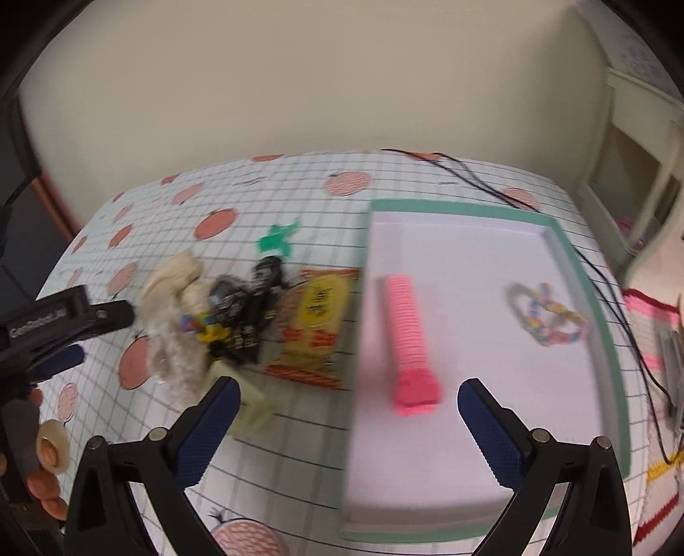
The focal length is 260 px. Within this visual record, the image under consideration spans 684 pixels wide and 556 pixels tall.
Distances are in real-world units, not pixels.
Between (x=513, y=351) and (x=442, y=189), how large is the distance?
0.25m

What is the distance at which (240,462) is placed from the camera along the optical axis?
16.3cm

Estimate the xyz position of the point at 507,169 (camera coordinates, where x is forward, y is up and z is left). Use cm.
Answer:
(37.6, 24.0, -30.1)

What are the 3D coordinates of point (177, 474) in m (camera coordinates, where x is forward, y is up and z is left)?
(0.050, -0.050, 0.047)

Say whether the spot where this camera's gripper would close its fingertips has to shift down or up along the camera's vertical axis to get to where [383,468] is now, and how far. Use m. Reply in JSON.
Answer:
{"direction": "down", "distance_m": 0.081}

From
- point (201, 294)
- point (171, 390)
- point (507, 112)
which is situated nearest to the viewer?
point (171, 390)

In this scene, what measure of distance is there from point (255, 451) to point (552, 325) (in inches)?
11.13

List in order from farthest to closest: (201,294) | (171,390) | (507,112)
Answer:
(507,112)
(201,294)
(171,390)

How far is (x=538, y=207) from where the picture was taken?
11.97 inches

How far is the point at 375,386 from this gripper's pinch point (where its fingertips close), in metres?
0.07

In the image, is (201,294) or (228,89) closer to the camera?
(201,294)

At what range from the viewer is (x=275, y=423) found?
0.18 metres

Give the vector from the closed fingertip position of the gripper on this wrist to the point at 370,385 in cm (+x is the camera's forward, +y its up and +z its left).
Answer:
(6.1, -2.9, -1.8)

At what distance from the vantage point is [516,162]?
38.4 centimetres

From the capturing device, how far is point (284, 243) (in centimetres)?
28.5

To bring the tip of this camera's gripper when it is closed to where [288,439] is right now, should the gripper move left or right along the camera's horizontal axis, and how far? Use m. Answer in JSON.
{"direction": "left", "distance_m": 0.043}

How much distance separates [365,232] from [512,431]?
10.29 inches

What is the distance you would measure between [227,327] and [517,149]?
1.804 feet

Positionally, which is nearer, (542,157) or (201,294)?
(201,294)

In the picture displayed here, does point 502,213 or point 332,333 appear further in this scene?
point 502,213

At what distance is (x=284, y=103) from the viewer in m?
0.39

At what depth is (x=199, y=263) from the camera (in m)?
0.30

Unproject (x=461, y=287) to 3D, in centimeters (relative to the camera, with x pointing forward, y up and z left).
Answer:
(23.2, 1.1, -10.9)

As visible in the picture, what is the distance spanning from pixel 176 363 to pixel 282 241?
172mm

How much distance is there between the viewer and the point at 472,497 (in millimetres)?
129

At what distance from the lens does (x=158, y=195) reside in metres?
0.48

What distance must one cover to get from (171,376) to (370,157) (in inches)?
17.25
